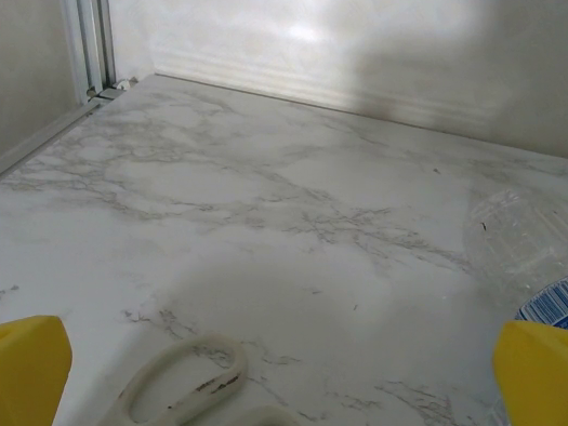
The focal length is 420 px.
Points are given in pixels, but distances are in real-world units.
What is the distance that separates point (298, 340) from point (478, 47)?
0.356 meters

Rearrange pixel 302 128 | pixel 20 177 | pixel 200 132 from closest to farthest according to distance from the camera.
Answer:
pixel 20 177 → pixel 200 132 → pixel 302 128

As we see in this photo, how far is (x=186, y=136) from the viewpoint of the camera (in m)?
0.391

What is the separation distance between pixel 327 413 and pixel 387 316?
0.075 m

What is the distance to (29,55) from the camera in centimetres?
41.2

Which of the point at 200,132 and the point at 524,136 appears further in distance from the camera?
the point at 524,136

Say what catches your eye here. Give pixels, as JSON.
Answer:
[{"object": "clear bottle", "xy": [538, 254]}]

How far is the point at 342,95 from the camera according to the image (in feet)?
1.575

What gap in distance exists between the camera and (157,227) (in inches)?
11.36

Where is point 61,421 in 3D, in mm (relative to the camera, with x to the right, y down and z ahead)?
(-97, 91, 182)

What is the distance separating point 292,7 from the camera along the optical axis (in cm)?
43.4

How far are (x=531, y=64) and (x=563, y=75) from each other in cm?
3.3

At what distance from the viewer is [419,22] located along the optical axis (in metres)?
0.419

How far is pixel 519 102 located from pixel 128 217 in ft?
1.339

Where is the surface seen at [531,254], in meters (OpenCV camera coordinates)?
(0.136, 0.023, 0.233)

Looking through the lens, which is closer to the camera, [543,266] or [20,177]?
[543,266]

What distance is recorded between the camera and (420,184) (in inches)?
14.88

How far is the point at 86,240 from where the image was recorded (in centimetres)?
26.9
